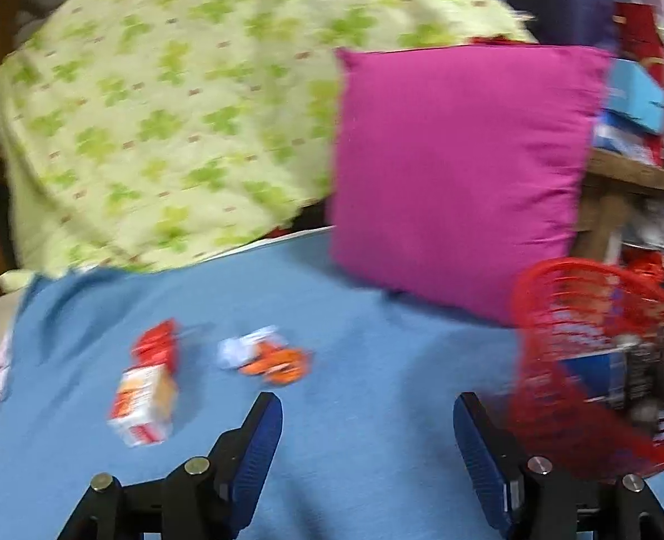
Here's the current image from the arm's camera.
How far from the camera would you say pixel [206, 324] is? Reply in plain English.
In camera coordinates, pixel [206, 324] has a depth of 48.2 cm.
Judge whether pixel [337, 319] lies more than 90 cm away from the camera.
No
What's nearer the camera in this picture, pixel [507, 308] or pixel [295, 160]? Reply in plain English.
From the camera's viewpoint, the closer of pixel [507, 308] and pixel [295, 160] is pixel [507, 308].
Would you say pixel [532, 505] or pixel [387, 308] is farther from the camera? Reply in plain English.
Measured from the camera, the farther of pixel [532, 505] and pixel [387, 308] is pixel [387, 308].
I want to know how far pixel [265, 207] is from the camera. Reply in plain English.
The photo places pixel [265, 207] at a depth of 86.8 cm.
